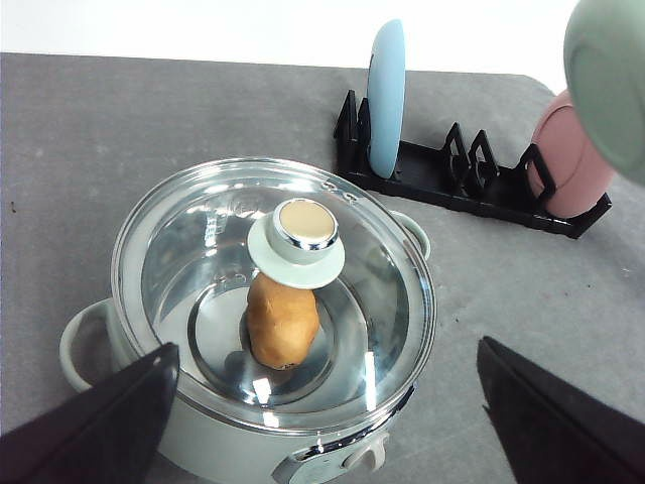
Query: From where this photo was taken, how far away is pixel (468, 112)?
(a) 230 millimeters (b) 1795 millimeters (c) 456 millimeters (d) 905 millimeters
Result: d
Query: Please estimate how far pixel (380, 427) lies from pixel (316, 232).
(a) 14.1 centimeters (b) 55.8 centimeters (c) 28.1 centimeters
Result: a
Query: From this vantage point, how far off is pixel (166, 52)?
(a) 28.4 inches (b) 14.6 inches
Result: a
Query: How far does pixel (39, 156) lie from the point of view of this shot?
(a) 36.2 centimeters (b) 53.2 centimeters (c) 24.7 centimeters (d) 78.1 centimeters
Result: b
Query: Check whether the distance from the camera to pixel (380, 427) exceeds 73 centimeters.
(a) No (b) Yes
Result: a
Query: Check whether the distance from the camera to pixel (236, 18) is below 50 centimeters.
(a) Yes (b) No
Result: b
